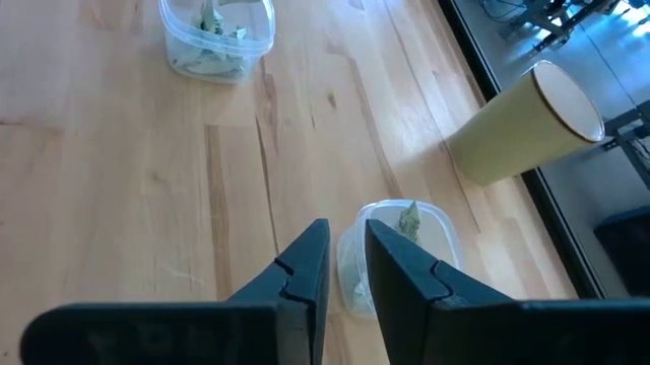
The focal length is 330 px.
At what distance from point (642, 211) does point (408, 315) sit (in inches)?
112.85

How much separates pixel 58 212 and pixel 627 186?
357.0 centimetres

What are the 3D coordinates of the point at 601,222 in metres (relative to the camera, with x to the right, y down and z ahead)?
(1.928, 0.293, 2.262)

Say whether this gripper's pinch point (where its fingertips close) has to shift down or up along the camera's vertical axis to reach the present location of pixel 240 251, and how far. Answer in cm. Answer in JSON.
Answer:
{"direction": "down", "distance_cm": 3.1}

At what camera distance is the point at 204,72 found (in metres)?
0.268

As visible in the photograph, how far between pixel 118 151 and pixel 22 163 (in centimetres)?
4.9

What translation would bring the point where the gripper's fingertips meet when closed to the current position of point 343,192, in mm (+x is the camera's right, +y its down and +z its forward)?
(8, -8, 186)

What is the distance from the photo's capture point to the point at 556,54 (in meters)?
3.205

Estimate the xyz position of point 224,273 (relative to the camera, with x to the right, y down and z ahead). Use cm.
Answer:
(-6.5, 6.2, 21.9)

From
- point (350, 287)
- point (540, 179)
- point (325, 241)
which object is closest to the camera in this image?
point (325, 241)

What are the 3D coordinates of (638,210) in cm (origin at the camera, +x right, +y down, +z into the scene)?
(207.8, 19.9, 215.7)

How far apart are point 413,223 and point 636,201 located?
10.912 ft

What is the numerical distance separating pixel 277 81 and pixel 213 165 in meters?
0.115

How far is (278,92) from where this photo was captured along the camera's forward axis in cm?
31.2

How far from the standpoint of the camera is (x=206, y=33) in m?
0.228

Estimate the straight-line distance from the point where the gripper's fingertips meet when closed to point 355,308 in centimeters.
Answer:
14.9

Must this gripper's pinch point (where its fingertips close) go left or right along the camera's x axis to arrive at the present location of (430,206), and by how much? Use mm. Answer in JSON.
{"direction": "right", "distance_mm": 70}

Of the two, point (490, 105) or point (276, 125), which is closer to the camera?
point (276, 125)

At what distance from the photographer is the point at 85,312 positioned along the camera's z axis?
34 mm

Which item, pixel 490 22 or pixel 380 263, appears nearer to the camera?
pixel 380 263

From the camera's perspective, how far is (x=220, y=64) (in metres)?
0.264

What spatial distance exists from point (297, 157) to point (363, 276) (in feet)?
0.391

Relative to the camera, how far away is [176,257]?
0.689 ft

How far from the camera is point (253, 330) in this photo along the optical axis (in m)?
0.035

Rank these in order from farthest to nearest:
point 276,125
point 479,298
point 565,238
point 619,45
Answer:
point 619,45, point 565,238, point 276,125, point 479,298

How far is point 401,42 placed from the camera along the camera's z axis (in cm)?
45.6

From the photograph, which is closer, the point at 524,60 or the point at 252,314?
the point at 252,314
